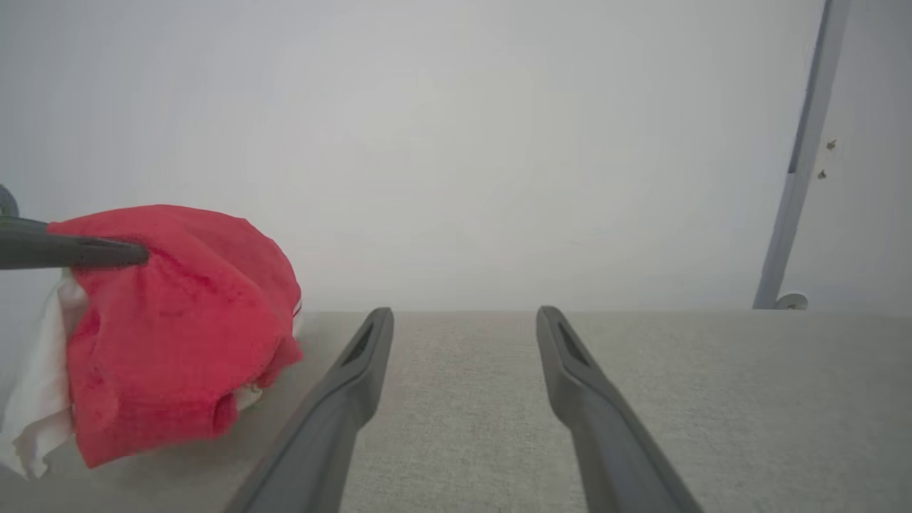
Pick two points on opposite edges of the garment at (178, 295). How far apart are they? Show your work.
Physical size ≈ 14.0 cm
Edge pixels: (166, 205), (198, 438)
Size in the image = √((198 − 166)² + (438 − 205)²) = 235 px
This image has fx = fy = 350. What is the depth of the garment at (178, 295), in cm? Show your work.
Depth = focal length × physical size ÷ size in the image = 350 × 14.0 ÷ 235 = 20.9 cm
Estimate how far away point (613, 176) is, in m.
0.438
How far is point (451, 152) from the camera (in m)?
0.457
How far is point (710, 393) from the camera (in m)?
0.241
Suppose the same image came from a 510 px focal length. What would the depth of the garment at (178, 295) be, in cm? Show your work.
Depth = focal length × physical size ÷ size in the image = 510 × 14.0 ÷ 235 = 30.4 cm
